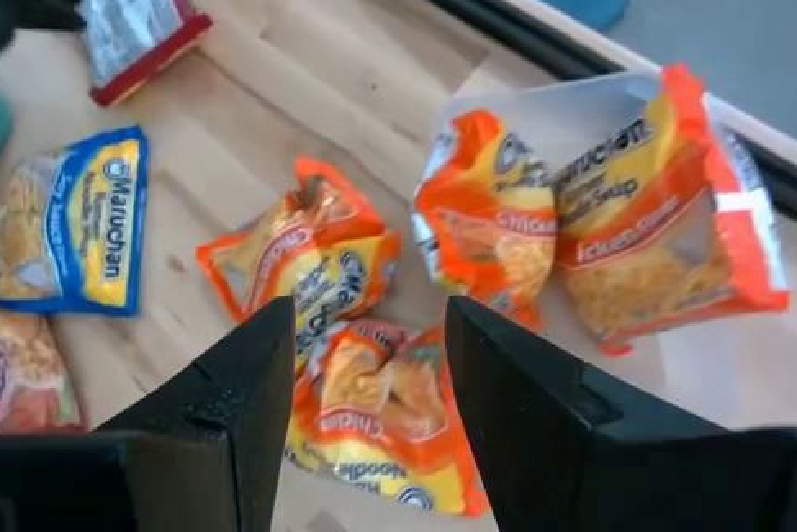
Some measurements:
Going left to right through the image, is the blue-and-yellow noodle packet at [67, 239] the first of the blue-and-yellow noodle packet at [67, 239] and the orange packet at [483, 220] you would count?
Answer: yes
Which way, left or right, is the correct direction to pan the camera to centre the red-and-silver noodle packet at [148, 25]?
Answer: left
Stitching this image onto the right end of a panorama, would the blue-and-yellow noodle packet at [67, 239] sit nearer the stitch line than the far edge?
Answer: yes
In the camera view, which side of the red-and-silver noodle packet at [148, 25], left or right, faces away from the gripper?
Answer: left
